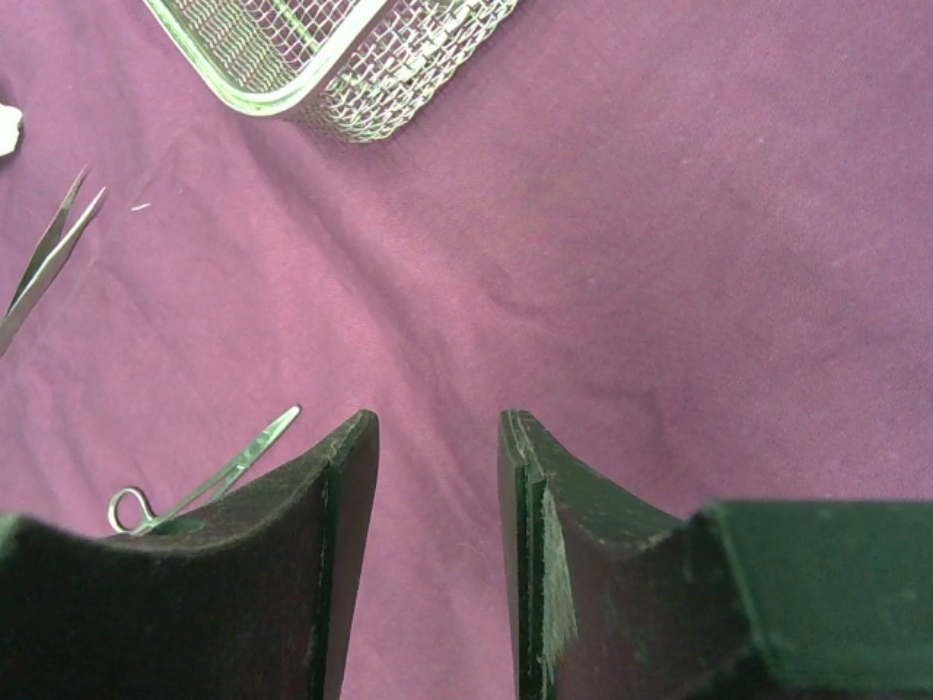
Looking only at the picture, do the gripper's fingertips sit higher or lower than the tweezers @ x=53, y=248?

Lower.

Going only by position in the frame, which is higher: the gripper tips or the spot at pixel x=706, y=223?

The spot at pixel x=706, y=223.

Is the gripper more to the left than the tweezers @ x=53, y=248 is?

No.

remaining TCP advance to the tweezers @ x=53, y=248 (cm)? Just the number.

15.8

